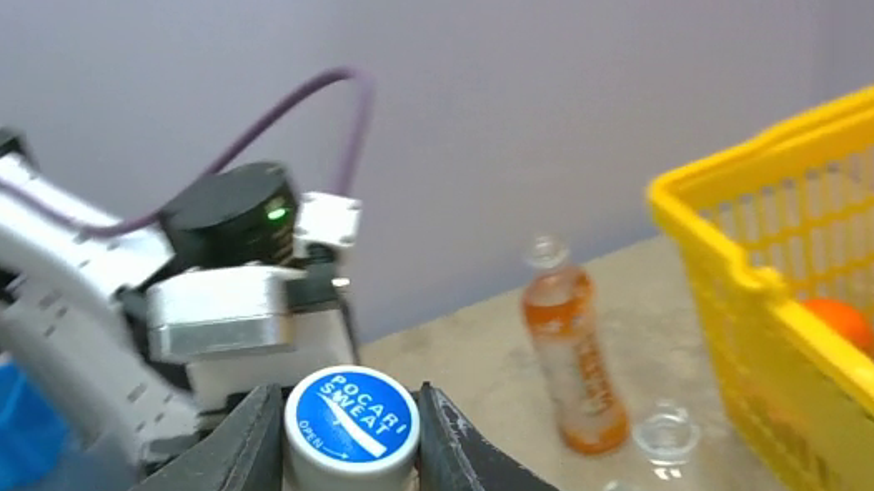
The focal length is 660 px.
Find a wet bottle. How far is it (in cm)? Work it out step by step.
Position in the image: (558, 297)
Edges: (536, 353), (596, 337)
Span in pixels = √((596 − 536)² + (353 − 337)²) = 62 px
Actual span ≈ 4.9 cm
Depth = focal length × actual span / span in pixels = 660 × 4.9 / 62 = 52.2 cm
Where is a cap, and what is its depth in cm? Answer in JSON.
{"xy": [352, 421], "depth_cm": 12.9}
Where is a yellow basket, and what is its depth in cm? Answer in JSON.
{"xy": [773, 218], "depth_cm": 48.4}
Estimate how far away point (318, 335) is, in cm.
21.9
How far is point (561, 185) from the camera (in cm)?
80.4
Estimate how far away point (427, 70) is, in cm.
71.7
